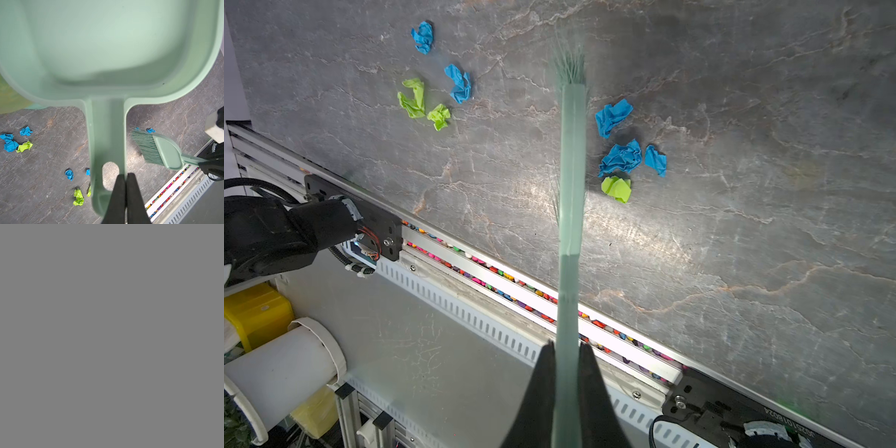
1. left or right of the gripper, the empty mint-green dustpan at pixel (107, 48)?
Left, I think.
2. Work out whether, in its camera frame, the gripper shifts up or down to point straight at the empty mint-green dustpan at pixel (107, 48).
Should be up.
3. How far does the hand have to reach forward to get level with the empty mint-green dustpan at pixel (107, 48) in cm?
3.8 cm ahead.
